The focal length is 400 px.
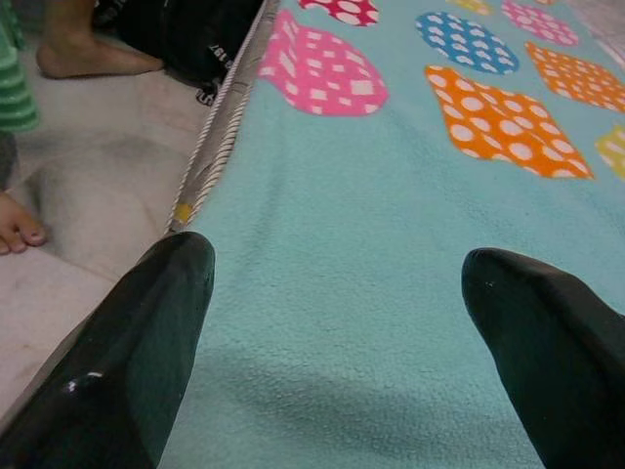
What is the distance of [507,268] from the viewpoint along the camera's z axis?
0.276 feet

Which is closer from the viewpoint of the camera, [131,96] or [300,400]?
[300,400]

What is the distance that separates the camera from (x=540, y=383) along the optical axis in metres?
0.07

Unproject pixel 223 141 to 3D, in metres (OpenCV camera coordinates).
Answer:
(-0.058, -0.056, 0.246)

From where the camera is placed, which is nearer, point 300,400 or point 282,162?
point 300,400

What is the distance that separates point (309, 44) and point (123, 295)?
33.2 centimetres

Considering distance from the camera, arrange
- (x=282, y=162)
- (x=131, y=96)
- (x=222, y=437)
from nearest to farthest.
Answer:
(x=222, y=437) → (x=282, y=162) → (x=131, y=96)

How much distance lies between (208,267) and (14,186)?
80.1 cm

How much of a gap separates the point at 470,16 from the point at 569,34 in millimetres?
200

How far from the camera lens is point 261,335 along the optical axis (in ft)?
0.54

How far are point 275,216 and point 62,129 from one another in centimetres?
79.8

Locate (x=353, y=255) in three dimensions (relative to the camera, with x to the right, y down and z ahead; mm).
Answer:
(18, 12, 205)

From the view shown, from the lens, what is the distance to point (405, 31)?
1.420ft

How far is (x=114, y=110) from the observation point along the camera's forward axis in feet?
2.79

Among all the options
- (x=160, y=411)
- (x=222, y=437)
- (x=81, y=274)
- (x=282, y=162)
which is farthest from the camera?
(x=81, y=274)

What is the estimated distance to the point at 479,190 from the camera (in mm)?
274

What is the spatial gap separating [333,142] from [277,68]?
8.0cm

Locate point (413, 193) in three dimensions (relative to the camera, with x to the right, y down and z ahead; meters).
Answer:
(0.061, -0.024, 0.251)

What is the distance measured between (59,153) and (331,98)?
0.70 m

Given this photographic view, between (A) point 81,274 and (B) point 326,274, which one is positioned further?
(A) point 81,274

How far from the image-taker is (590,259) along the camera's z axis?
0.834ft

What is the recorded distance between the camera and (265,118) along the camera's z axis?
0.26 meters

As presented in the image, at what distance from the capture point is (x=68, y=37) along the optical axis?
791mm
